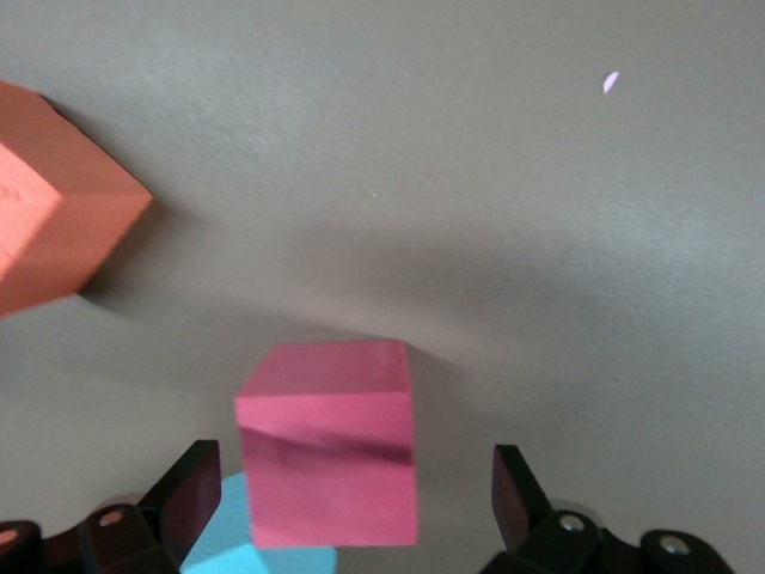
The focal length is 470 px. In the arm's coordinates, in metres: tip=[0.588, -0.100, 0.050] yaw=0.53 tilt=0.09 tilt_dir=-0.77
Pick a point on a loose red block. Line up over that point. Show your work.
Loose red block: pixel (325, 405)
Where the gripper would land: (357, 467)
Offset right in the image ≈ -0.010 m
Offset up in the image ≈ 0.025 m
Image right, in the arm's axes = (cos(yaw), sin(yaw)) = (cos(0.53), sin(0.53)) = (0.863, 0.506)
Image up, in the arm's axes = (-sin(yaw), cos(yaw)) = (-0.506, 0.863)
Move = offset right × image right + offset up × image up = -0.010 × (0.863, 0.506) + 0.025 × (-0.506, 0.863) = (-0.021, 0.017) m
Target = tip + move = (0.588, -0.100) + (-0.021, 0.017) = (0.567, -0.083) m
Distance to move = √((-0.021)² + 0.017²) = 0.027 m
Lined up to begin with (within 0.02 m)? 0.027 ≥ 0.02, so no
